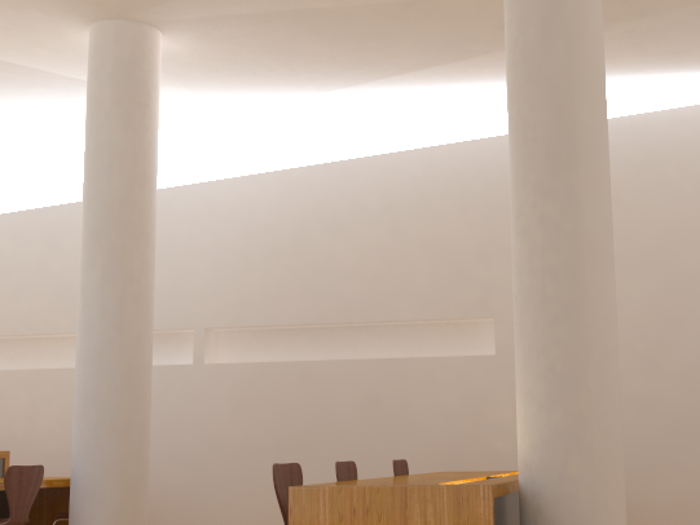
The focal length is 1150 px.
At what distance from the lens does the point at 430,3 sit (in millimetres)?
6422

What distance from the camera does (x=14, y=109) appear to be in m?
8.60

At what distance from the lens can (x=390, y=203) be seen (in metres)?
8.19

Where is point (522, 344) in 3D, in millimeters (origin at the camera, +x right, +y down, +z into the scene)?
(702, 335, 4655)

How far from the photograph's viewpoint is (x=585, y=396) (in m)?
4.49

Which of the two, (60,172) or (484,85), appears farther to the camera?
(60,172)

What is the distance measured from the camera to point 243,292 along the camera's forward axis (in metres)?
8.37

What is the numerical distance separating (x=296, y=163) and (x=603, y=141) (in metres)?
4.08

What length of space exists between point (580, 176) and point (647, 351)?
3.25m

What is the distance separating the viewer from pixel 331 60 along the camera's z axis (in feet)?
24.2

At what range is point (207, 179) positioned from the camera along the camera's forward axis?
872 centimetres

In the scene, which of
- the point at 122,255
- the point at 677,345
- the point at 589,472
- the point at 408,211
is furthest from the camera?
the point at 408,211

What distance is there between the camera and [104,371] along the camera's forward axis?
6.48 m

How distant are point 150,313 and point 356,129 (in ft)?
8.18

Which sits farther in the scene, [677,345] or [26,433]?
[26,433]

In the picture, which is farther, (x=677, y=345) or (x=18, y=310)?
(x=18, y=310)

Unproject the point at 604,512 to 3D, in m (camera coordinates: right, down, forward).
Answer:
(0.99, 0.97, 4.44)

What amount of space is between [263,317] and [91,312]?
1.93m

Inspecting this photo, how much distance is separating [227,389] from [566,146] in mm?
4257

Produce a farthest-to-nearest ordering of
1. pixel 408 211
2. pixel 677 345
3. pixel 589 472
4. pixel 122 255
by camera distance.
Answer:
pixel 408 211 → pixel 677 345 → pixel 122 255 → pixel 589 472

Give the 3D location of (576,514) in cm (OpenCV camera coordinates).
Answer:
(88, 97, 442)

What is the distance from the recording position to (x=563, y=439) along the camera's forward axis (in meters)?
4.47

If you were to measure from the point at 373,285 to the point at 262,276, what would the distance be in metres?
0.83
